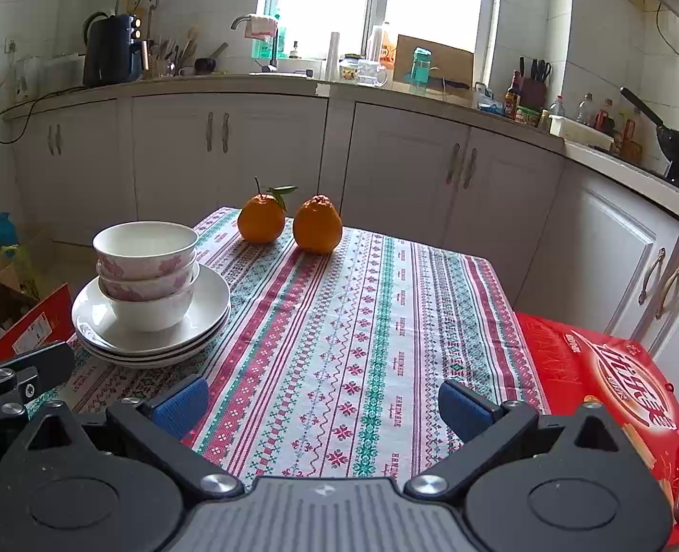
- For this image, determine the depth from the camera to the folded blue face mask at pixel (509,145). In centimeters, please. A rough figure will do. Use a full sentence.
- No folded blue face mask in view, so I can't say.
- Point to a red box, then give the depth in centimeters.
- (615,381), 41 centimetres
